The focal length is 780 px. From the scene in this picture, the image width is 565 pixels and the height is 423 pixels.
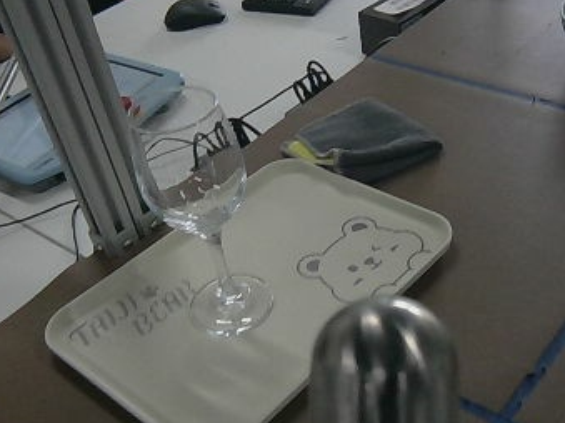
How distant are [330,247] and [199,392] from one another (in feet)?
0.596

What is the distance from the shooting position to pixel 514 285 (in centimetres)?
61.8

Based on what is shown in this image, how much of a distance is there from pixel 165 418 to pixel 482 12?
703 millimetres

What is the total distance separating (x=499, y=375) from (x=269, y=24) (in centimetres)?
91.7

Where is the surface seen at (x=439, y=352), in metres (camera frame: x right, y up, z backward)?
(0.022, -0.020, -0.110)

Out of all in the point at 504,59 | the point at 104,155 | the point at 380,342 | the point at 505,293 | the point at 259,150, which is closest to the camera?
the point at 380,342

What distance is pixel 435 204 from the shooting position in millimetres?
717

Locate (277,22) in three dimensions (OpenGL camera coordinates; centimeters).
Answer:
(-0.8, 32.4, -133.8)

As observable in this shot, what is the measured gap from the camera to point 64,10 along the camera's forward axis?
1.983ft

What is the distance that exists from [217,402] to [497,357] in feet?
0.688

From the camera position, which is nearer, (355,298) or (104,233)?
(355,298)

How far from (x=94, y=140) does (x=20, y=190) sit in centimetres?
42.1

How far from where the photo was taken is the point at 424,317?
0.114 m

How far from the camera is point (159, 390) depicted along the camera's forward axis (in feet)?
1.939

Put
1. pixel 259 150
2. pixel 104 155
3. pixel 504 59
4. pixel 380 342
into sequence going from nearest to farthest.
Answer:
pixel 380 342
pixel 104 155
pixel 259 150
pixel 504 59

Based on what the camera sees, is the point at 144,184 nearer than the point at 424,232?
Yes

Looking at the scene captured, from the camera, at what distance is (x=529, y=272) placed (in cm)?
62.7

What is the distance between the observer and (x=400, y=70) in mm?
928

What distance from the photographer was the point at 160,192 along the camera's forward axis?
539 mm

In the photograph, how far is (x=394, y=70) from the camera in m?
0.930

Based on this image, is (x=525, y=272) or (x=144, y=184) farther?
(x=525, y=272)

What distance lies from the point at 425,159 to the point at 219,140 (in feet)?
0.985

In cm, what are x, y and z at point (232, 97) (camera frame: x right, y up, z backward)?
(-7.3, 16.8, -114.8)
